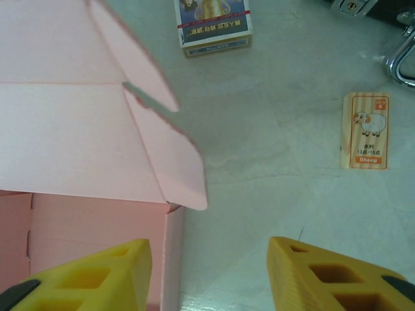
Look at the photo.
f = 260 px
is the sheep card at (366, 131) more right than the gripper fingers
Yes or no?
Yes.
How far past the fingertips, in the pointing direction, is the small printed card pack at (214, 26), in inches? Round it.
6
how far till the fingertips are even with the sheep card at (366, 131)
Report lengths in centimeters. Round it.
11
